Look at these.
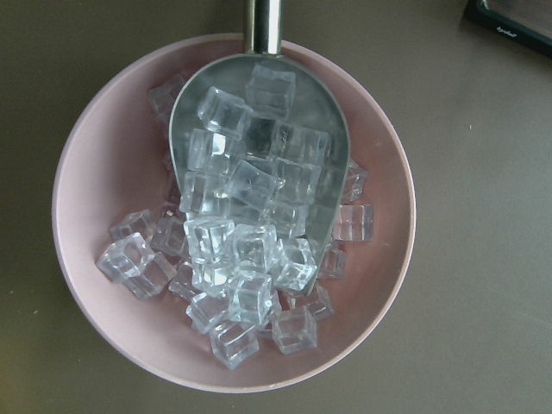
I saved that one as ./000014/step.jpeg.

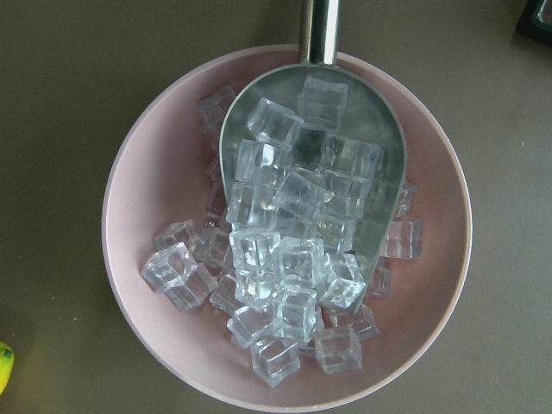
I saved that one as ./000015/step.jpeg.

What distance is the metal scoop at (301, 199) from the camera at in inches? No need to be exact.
9 in
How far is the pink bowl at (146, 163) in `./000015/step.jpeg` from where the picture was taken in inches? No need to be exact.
9 in
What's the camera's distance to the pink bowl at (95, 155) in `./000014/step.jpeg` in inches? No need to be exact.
9 in
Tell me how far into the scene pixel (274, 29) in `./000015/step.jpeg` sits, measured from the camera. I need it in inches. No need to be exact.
12 in
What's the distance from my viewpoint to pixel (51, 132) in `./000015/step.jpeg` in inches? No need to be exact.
12 in
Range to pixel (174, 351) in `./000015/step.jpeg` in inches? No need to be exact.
9 in
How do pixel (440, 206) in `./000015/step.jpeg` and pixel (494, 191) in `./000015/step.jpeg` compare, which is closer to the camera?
pixel (440, 206) in `./000015/step.jpeg`
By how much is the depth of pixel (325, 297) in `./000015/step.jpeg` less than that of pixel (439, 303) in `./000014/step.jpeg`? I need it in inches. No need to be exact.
4 in
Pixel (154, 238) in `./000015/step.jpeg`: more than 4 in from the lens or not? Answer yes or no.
yes
